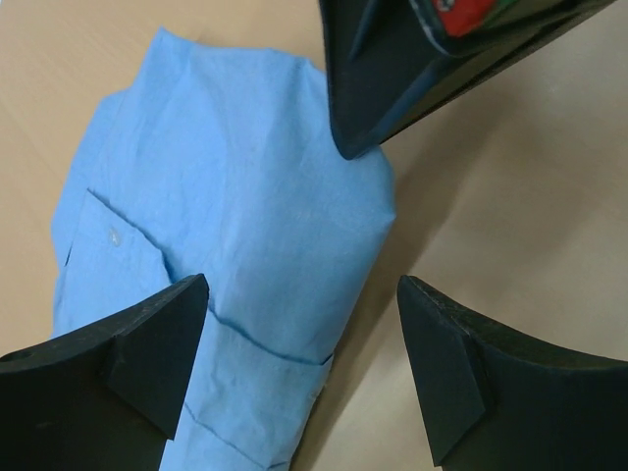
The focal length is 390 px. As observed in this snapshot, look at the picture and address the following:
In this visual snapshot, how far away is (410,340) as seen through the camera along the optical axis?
0.129 m

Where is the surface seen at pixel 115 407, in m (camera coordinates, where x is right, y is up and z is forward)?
(-0.043, -0.036, 0.082)

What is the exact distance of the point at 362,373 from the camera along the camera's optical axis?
7.61 inches

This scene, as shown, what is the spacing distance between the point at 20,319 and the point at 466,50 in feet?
1.383

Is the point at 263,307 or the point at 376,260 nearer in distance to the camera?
the point at 263,307

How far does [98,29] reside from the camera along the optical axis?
0.327 metres

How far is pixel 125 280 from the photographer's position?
23.5 centimetres

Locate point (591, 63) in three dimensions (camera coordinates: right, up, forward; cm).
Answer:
(11.4, 7.4, 15.8)

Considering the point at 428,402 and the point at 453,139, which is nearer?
the point at 428,402

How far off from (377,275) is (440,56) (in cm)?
13.3

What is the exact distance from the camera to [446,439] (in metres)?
0.095

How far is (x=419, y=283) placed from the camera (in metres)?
0.131

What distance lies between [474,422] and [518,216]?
0.115 m

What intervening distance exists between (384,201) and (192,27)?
0.220m

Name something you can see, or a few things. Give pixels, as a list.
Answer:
- shirt [226, 206]

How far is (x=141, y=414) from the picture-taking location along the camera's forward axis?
9.4cm

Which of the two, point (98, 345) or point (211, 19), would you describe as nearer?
point (98, 345)

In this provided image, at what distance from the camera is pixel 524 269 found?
0.537ft
